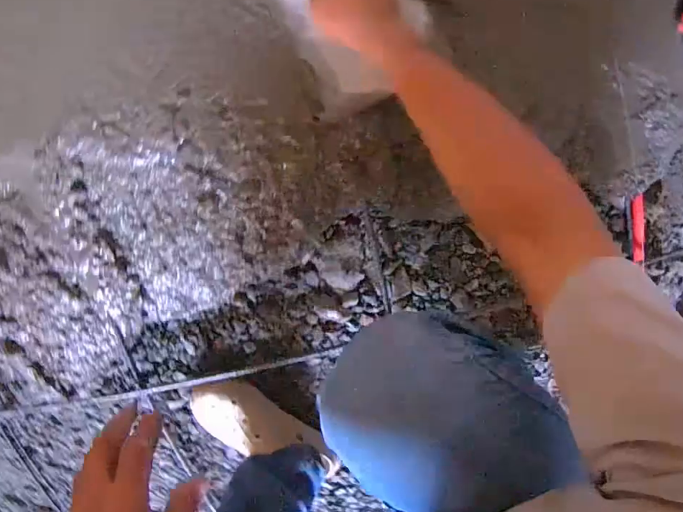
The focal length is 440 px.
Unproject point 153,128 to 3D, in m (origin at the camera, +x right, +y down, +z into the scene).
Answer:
(-0.225, -0.147, 0.472)

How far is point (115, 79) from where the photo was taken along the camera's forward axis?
0.450 m

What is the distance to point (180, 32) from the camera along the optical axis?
0.433 metres

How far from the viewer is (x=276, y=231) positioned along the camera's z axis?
1.798 ft

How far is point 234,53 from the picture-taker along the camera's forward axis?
444 millimetres

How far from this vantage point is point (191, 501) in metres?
0.256

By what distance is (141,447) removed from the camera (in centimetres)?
25.4

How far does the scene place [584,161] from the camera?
54.3 centimetres

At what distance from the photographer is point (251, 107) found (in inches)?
18.41

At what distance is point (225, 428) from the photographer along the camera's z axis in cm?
62.4
